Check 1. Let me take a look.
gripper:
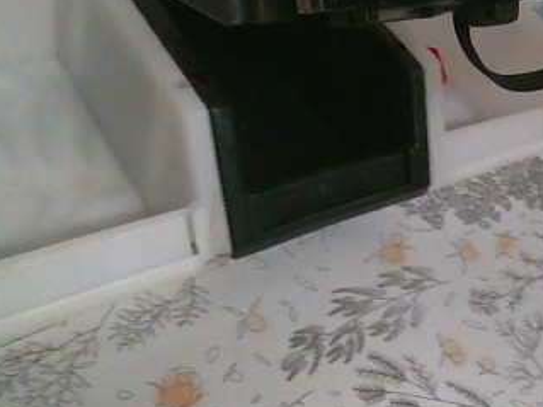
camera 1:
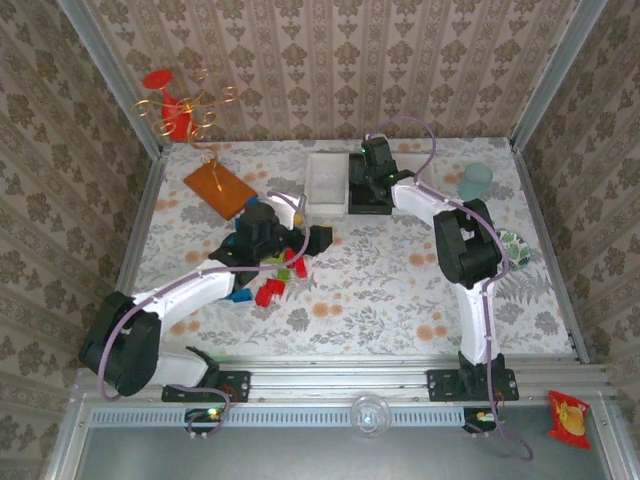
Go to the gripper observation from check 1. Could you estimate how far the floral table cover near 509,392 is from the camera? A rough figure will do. Looks like 31 centimeters.
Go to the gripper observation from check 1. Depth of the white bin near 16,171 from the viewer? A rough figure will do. I'd estimate 33 centimeters.
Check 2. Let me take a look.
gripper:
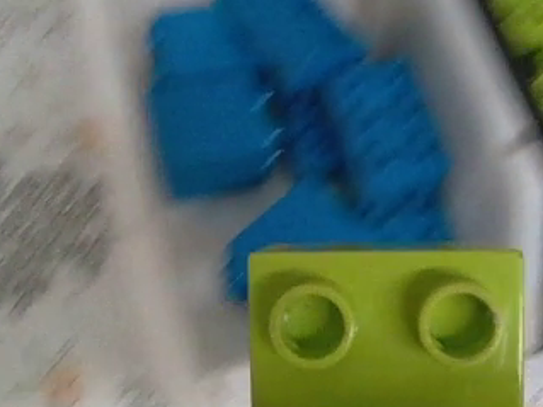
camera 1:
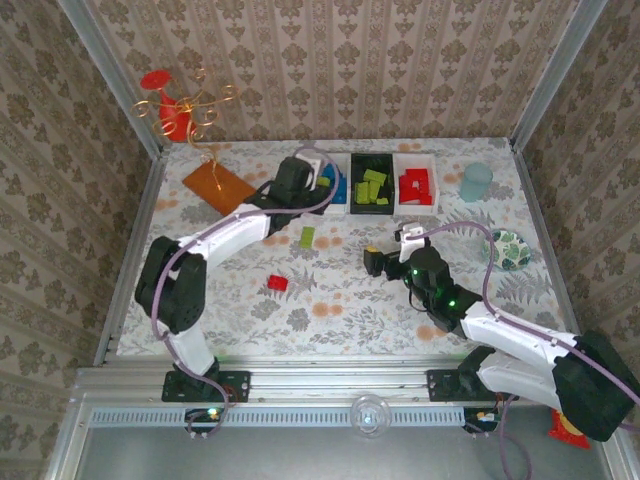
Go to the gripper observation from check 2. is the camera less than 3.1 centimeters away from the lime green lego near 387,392 No
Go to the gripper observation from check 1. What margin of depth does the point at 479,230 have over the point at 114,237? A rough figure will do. Roughly 11 centimeters farther from the camera.
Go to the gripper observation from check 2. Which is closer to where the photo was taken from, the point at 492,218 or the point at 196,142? the point at 492,218
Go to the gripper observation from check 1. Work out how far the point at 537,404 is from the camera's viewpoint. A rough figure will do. The depth is 31 centimeters.
